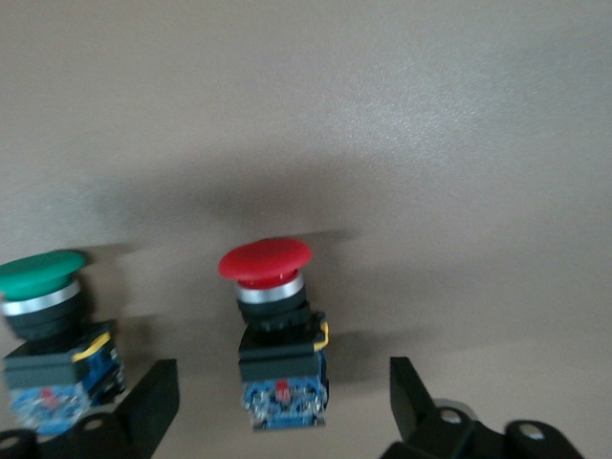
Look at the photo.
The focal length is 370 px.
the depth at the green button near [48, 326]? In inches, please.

About 6.2 inches from the camera.

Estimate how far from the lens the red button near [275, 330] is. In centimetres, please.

15.5 centimetres from the camera.

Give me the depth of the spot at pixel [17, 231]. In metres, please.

Close to 0.174 metres.

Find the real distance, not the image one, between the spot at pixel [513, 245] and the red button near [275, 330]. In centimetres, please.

11.0 centimetres

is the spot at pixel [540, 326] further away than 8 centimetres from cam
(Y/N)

Y.

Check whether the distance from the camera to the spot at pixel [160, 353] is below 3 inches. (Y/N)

N.

